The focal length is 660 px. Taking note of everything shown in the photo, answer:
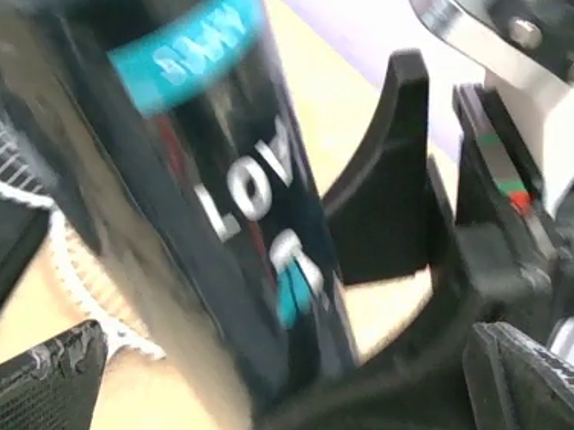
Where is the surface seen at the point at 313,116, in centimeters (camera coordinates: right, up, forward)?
(3.0, 10.4, 69.5)

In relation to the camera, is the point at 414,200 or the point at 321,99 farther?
the point at 321,99

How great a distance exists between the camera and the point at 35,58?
0.120 meters

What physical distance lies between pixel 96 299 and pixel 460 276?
36.9 centimetres

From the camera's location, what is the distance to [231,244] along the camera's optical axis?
0.159 meters

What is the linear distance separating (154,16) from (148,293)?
0.072 m

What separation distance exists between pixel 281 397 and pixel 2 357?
11.60 inches

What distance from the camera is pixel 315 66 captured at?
0.745m

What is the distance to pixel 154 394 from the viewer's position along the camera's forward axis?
1.502 feet

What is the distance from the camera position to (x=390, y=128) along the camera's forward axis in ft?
0.753

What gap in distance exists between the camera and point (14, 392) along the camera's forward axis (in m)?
0.105

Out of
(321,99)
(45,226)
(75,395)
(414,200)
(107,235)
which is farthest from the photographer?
(321,99)

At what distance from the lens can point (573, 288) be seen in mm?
194

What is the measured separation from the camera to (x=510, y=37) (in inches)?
5.90

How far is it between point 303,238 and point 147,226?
1.78 inches

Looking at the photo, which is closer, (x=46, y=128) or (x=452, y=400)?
(x=46, y=128)

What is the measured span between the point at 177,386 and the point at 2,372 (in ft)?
1.220

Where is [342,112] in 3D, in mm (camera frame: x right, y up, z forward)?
(62, 112, 718)

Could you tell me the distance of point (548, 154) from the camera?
0.170m

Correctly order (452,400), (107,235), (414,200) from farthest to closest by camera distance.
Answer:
(414,200)
(452,400)
(107,235)

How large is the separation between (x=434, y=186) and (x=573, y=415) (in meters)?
0.159

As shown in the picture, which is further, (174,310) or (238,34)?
(174,310)

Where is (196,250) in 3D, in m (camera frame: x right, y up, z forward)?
(-0.021, -0.008, 0.155)
